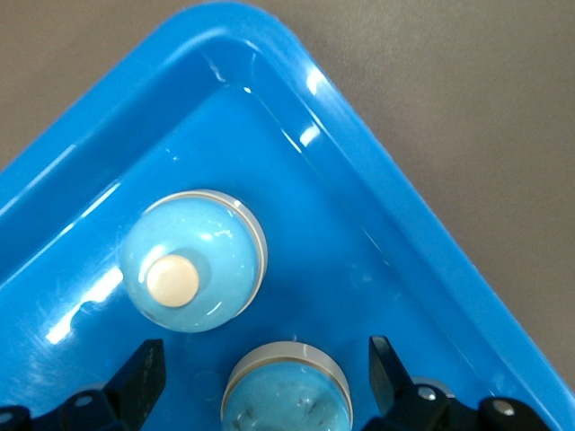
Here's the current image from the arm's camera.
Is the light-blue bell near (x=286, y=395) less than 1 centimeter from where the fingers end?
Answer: No.
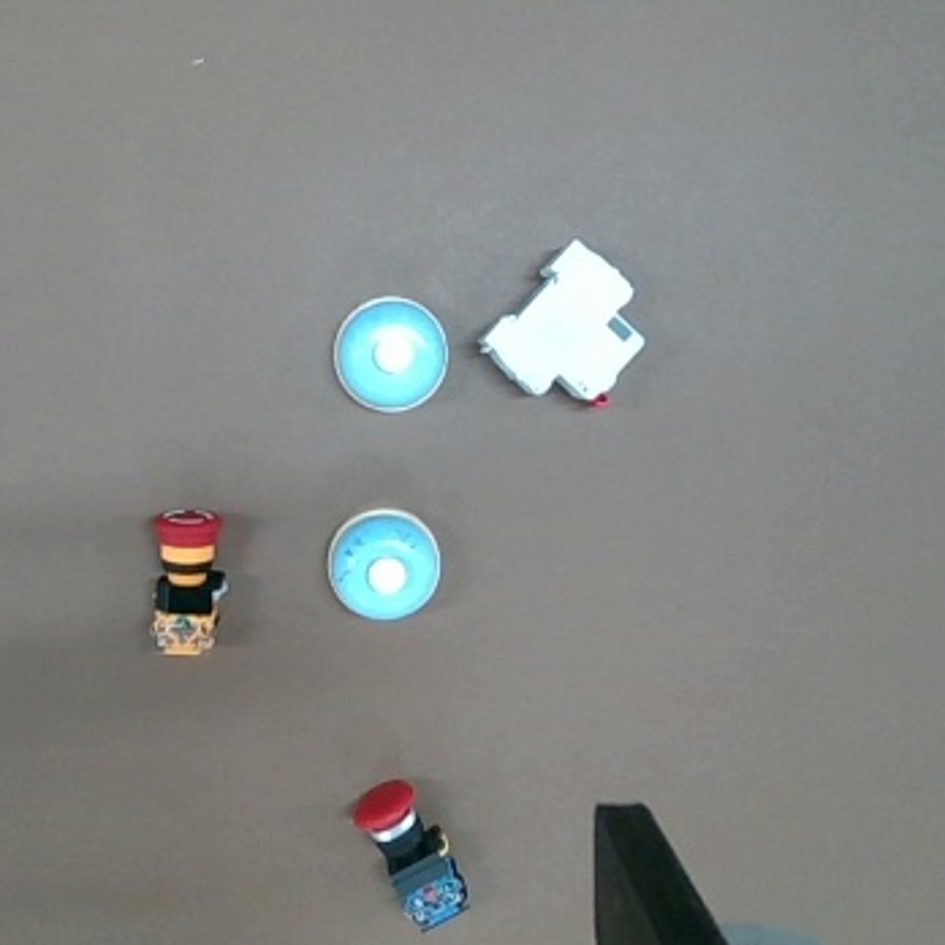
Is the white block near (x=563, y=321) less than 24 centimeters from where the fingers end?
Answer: No.
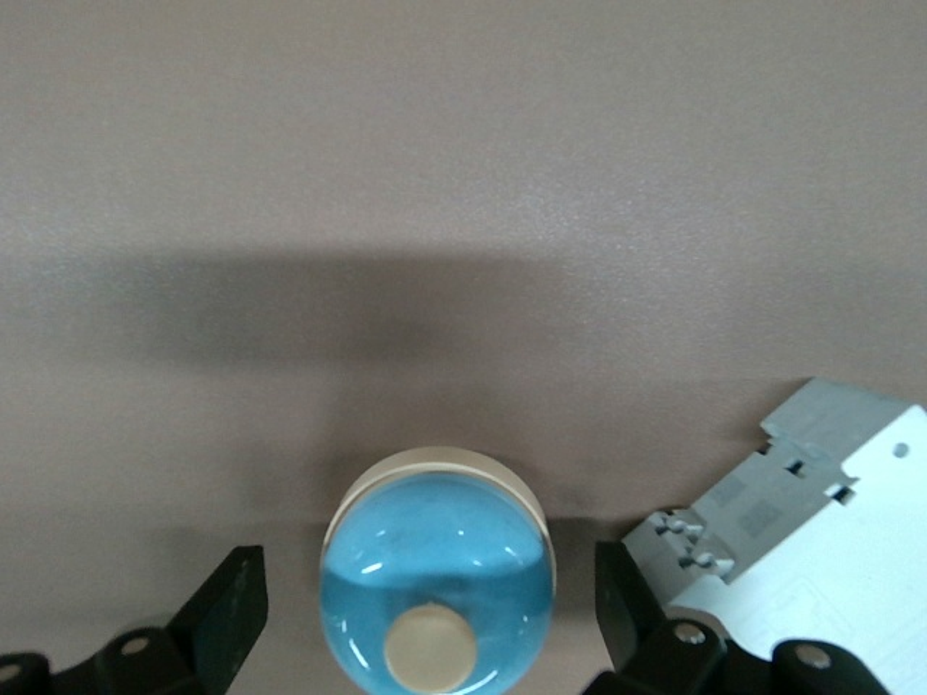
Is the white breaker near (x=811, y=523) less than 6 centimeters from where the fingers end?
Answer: No.
